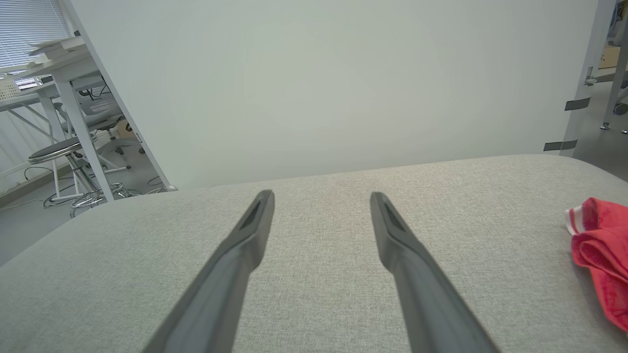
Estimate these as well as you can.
depth to the point at (365, 100) = 579 mm
depth of the point at (549, 337) = 164 mm
the point at (61, 195) depth value = 1895 mm
distance the point at (365, 100) to the point at (484, 237) = 411 mm
more distant of the point at (249, 107) / the point at (484, 237) = The point at (249, 107)
estimated depth of the point at (184, 139) = 777 mm
line length the point at (61, 195) to the point at (184, 139) = 2008 mm
